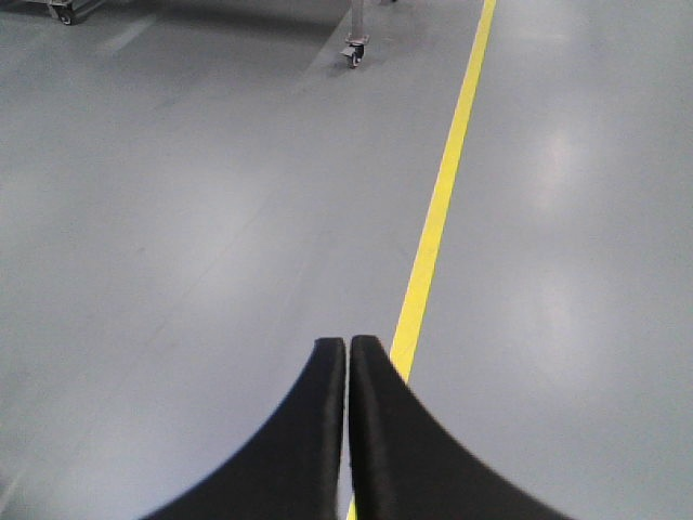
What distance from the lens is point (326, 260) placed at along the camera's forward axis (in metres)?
1.485

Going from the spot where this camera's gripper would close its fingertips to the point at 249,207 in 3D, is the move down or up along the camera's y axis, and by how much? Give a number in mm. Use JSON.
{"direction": "up", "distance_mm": 138}

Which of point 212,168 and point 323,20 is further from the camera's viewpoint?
point 323,20

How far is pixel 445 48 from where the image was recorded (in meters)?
2.397

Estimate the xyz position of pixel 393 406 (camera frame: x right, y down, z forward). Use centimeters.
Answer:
(0.8, 2.8, 9.2)

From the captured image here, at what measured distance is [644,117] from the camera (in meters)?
1.997

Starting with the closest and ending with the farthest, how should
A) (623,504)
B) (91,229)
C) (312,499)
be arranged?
(312,499)
(623,504)
(91,229)

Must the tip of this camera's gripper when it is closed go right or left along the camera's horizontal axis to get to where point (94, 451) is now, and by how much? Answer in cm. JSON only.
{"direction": "left", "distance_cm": 51.4}

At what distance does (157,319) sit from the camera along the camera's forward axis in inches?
52.93

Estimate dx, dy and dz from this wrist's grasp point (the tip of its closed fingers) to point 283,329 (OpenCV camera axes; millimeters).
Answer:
(-154, 186, 1199)

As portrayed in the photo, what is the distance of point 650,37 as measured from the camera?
2486 millimetres

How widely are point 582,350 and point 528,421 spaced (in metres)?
0.247

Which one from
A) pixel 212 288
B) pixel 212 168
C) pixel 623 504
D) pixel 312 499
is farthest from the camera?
pixel 212 168

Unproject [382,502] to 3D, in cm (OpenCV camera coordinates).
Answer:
(0.4, 2.9, 6.1)

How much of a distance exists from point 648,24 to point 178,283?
251.3 centimetres

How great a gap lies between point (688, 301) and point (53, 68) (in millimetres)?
2441

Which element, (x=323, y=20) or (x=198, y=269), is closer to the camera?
(x=198, y=269)

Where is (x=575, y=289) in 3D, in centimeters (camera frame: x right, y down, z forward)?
(60.2, 12.4, 140.8)

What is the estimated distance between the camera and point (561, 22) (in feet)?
8.512

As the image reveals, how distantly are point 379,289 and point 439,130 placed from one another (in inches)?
30.89

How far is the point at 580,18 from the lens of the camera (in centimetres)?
262.7

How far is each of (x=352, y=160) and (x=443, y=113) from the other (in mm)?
455

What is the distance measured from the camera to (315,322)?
1335 millimetres

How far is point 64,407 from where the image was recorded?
1177 millimetres

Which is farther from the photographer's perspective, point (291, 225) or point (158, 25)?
point (158, 25)

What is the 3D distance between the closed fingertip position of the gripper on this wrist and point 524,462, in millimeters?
1115

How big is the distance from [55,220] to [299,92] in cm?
100.7
